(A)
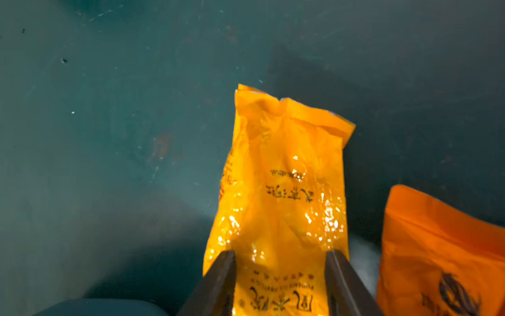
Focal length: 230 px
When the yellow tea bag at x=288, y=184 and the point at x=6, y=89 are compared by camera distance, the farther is the point at x=6, y=89.
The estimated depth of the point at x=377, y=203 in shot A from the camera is 110 millimeters.
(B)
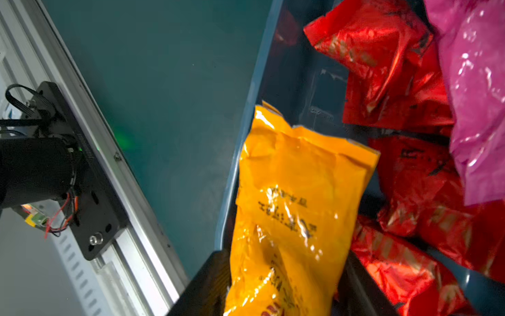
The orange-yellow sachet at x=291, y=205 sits 91 millimeters from the camera.
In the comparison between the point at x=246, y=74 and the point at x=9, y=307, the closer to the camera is the point at x=246, y=74.
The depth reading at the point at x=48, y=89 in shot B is 285 millimeters.
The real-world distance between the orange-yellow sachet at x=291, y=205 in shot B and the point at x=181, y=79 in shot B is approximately 185 millimeters.
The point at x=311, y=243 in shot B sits 87 millimeters from the camera.
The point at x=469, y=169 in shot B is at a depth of 93 millimeters.
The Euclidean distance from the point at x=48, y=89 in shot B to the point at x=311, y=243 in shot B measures 345 millimeters.
